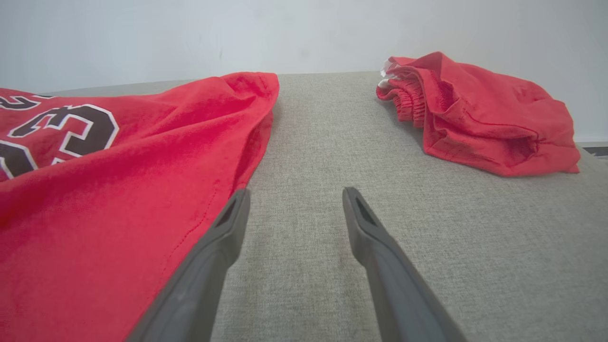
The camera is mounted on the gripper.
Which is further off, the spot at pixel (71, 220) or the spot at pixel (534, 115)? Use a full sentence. Of the spot at pixel (71, 220) and the spot at pixel (534, 115), the one farther from the camera is the spot at pixel (534, 115).
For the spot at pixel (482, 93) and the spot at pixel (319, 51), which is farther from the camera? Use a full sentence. Between the spot at pixel (482, 93) and the spot at pixel (319, 51), the object deeper in the scene is the spot at pixel (319, 51).
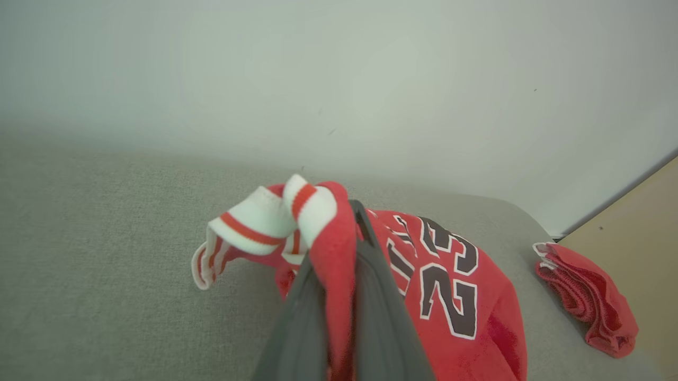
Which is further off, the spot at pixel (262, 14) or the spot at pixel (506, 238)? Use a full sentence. Of the spot at pixel (262, 14) and the spot at pixel (506, 238), the one farther from the camera is the spot at pixel (506, 238).
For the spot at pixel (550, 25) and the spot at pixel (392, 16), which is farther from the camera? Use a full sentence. Between the spot at pixel (550, 25) and the spot at pixel (392, 16), the object deeper in the scene is the spot at pixel (550, 25).
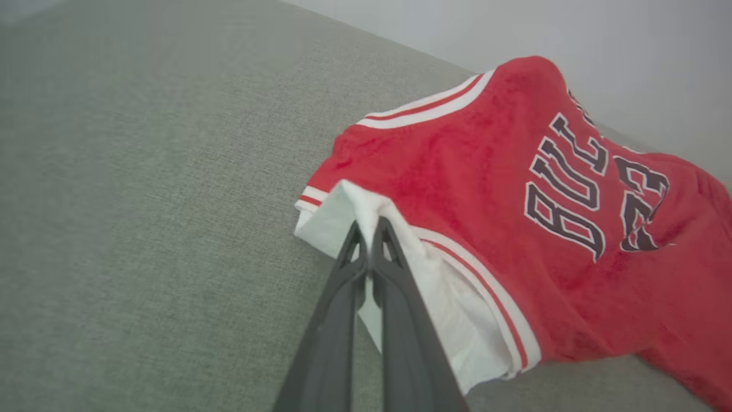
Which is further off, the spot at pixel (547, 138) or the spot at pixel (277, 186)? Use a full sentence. Of the spot at pixel (547, 138) and the spot at pixel (277, 186), the one farther from the camera is the spot at pixel (547, 138).
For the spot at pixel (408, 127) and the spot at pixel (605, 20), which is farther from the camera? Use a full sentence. Between the spot at pixel (408, 127) and the spot at pixel (605, 20), the object deeper in the scene is the spot at pixel (605, 20).
